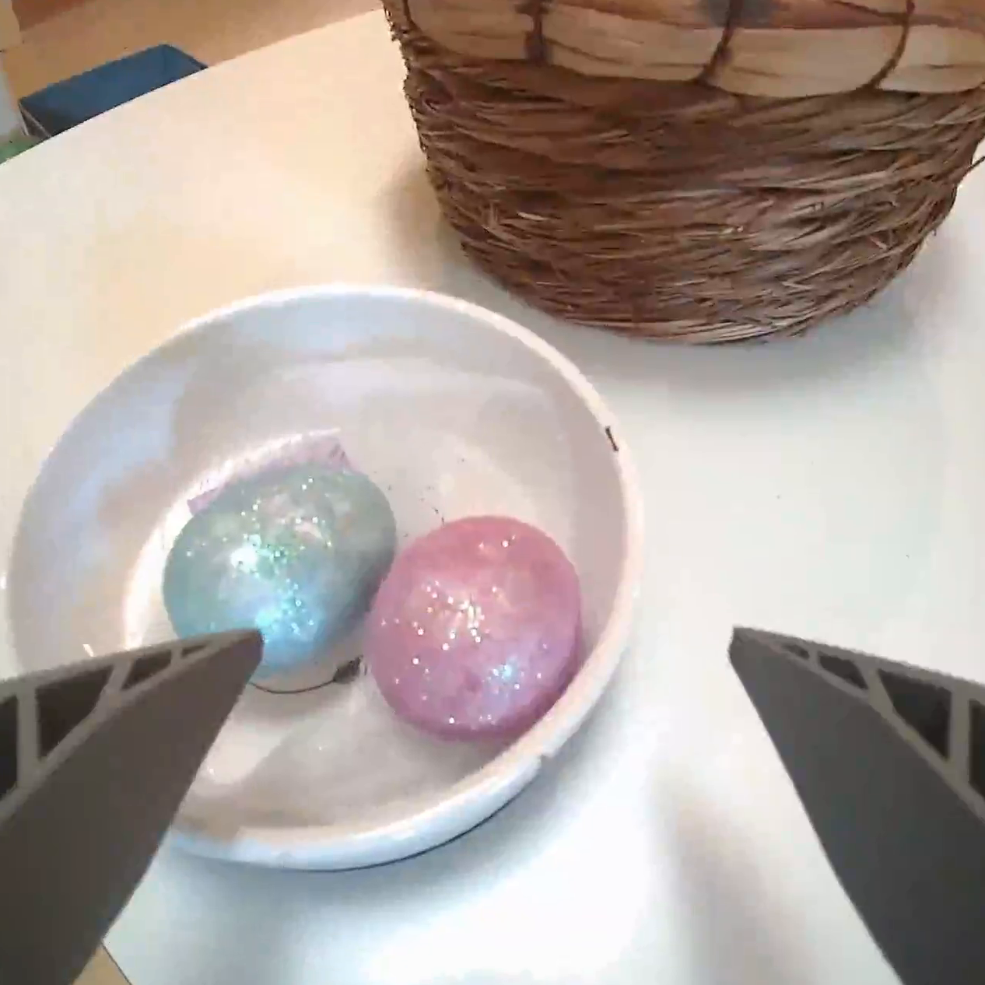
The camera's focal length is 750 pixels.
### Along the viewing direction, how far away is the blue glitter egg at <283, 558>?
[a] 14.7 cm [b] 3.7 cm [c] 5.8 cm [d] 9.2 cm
a

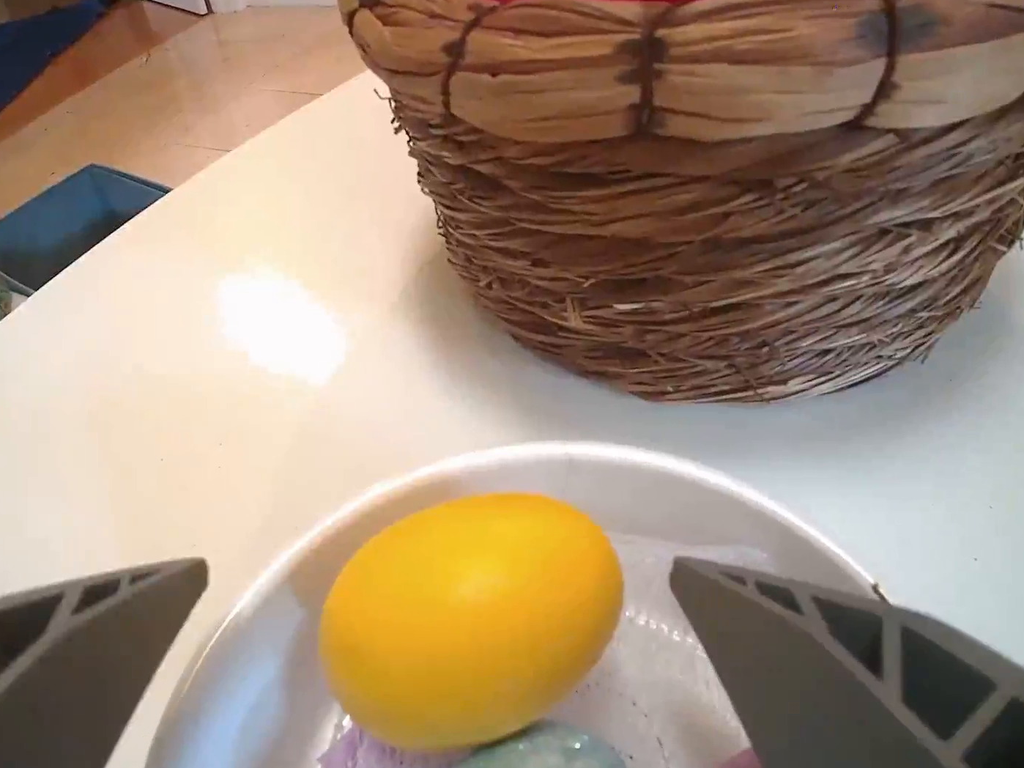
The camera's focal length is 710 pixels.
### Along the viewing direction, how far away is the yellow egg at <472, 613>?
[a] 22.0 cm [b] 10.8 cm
b

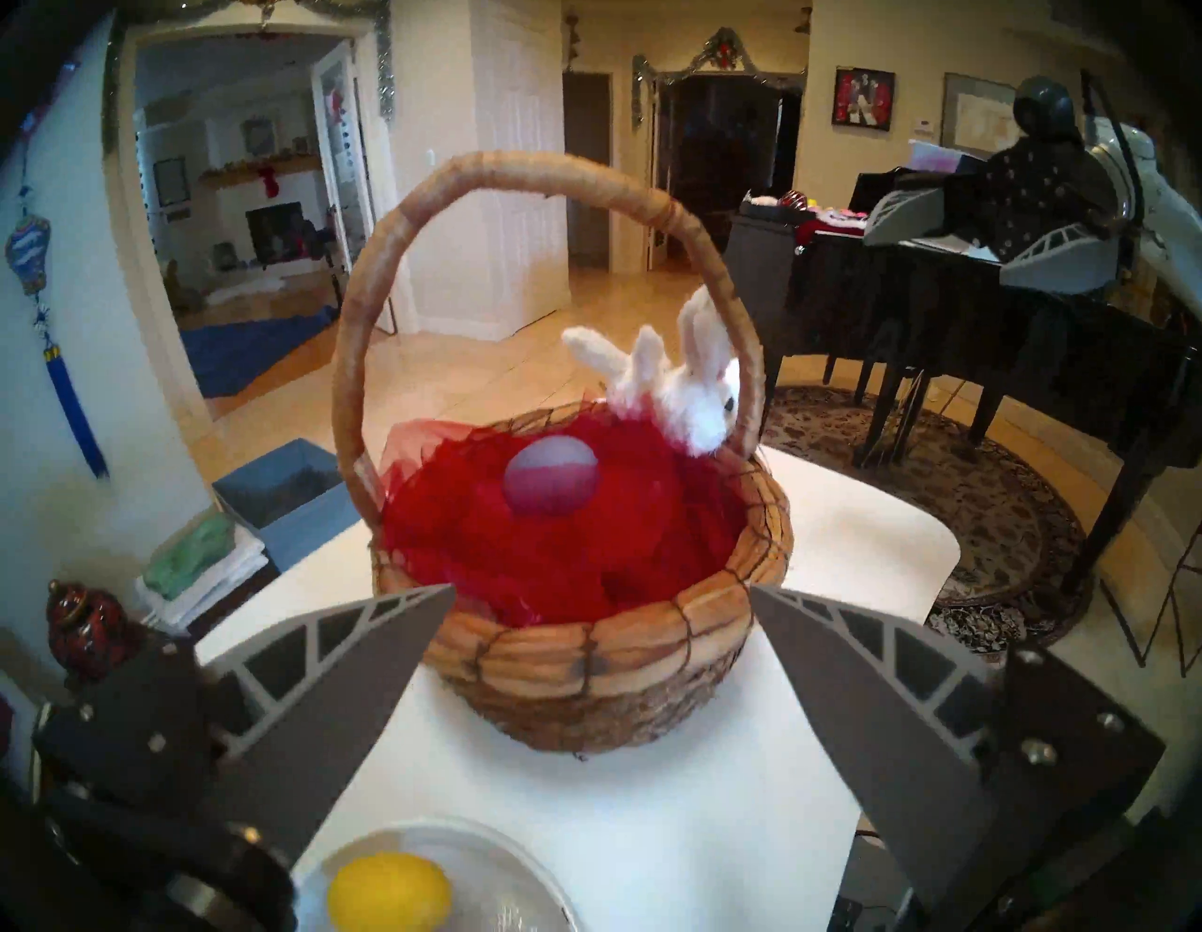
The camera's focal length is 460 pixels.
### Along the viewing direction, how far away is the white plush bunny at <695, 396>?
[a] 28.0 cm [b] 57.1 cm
a

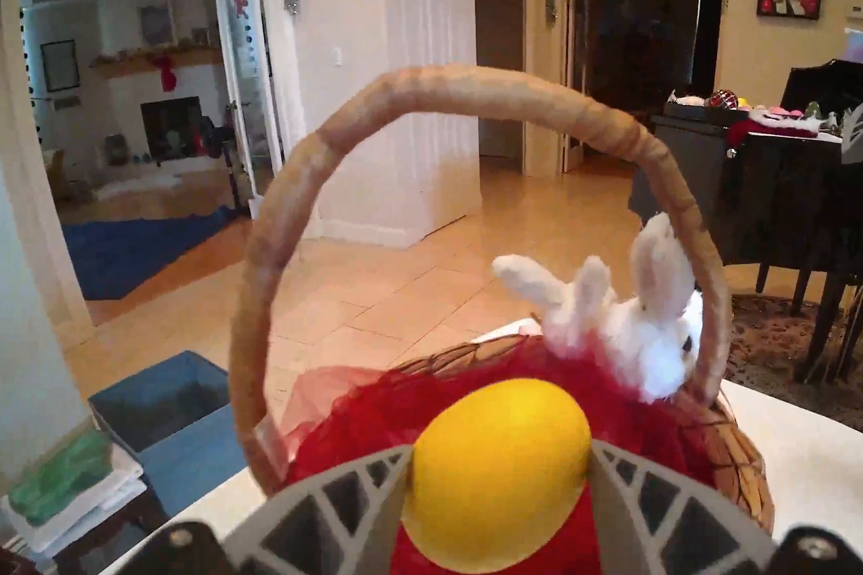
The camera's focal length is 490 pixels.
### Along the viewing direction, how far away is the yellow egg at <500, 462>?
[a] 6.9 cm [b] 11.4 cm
b

